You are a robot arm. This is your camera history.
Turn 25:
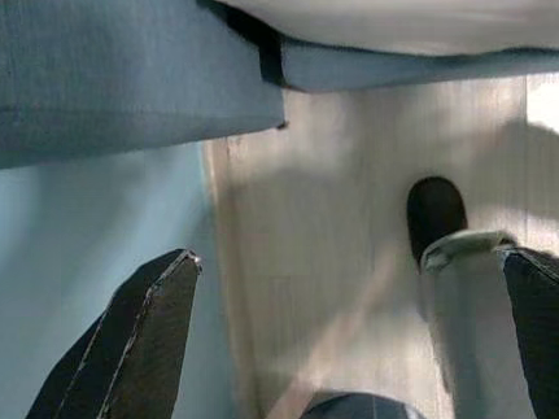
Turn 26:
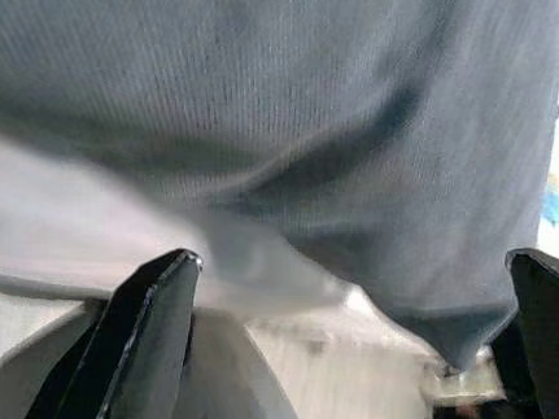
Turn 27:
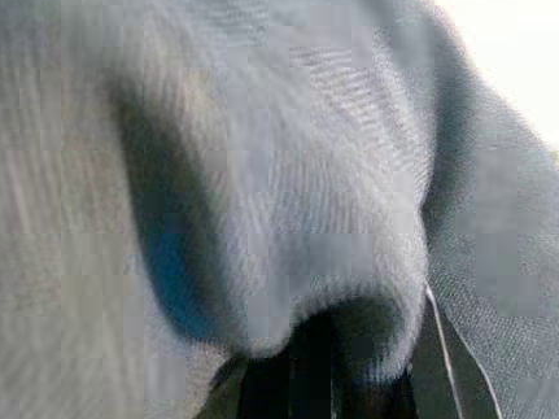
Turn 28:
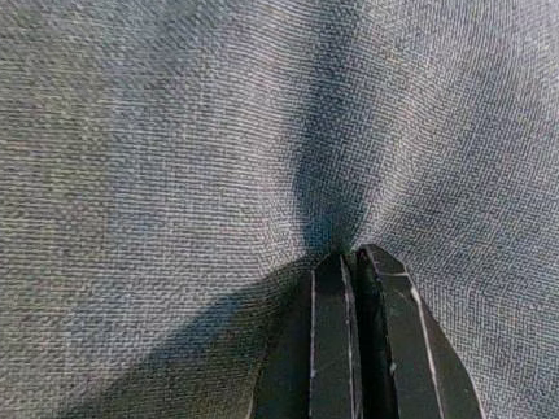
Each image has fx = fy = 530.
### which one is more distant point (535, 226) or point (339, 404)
Point (535, 226).

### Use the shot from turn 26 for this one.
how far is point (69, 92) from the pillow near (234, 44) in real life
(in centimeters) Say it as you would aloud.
Three centimetres.

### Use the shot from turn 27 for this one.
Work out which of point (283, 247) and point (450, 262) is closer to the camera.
Point (283, 247).

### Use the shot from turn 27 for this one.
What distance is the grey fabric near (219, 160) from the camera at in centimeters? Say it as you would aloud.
Six centimetres.

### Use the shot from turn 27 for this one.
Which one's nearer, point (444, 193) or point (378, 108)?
Point (378, 108).

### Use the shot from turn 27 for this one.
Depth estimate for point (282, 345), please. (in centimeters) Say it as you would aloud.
Seven centimetres.

